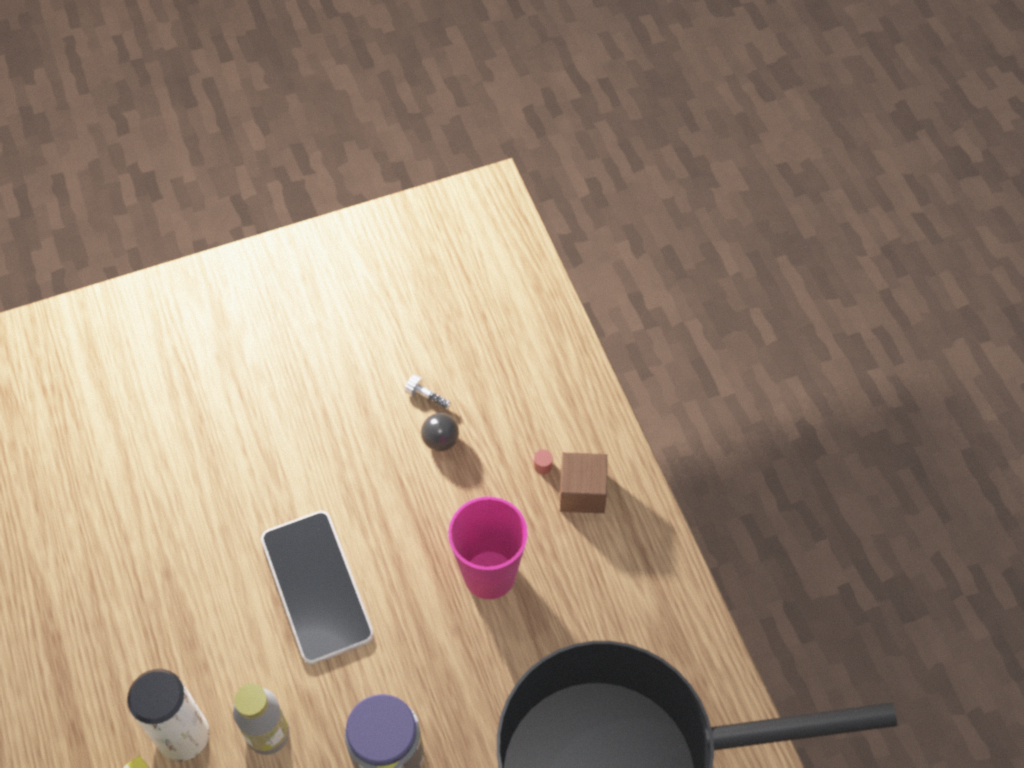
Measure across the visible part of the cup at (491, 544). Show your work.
Physical span ≈ 10.2 cm
Edges: (474, 499), (509, 589)
Span in pixels = √((509 - 474)² + (589 - 499)²) = 97 px
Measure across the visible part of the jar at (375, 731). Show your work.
Physical span ≈ 6.9 cm
Edges: (345, 731), (419, 731)
Span in pixels = 419 - 345 = 74 px
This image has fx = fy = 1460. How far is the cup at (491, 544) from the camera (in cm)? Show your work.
Depth = focal length × physical span / span in pixels = 1460 × 10.2 / 97 = 153.5 cm
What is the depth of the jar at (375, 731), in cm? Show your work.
Depth = focal length × physical span / span in pixels = 1460 × 6.9 / 74 = 136.1 cm
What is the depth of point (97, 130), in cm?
281.0
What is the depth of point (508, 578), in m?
1.49
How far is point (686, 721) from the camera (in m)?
1.43
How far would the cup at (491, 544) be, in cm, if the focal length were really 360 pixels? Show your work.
Depth = focal length × physical span / span in pixels = 360 × 10.2 / 97 = 37.9 cm
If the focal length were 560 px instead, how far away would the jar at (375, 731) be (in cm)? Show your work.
Depth = focal length × physical span / span in pixels = 560 × 6.9 / 74 = 52.2 cm
